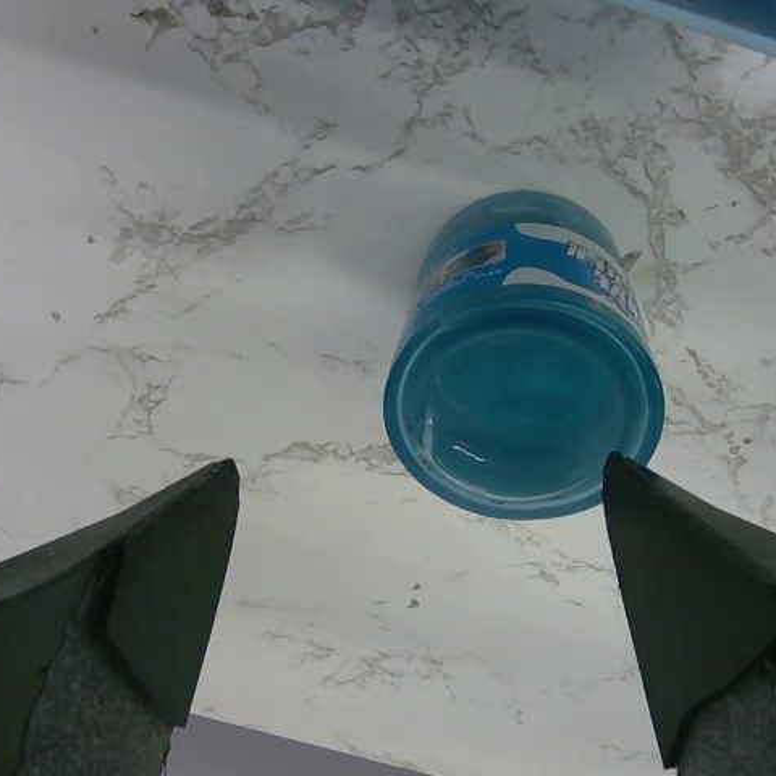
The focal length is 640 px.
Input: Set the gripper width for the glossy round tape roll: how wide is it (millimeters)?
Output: 60 millimetres
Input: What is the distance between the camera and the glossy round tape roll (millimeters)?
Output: 137 millimetres
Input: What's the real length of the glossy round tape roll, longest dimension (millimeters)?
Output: 89 millimetres
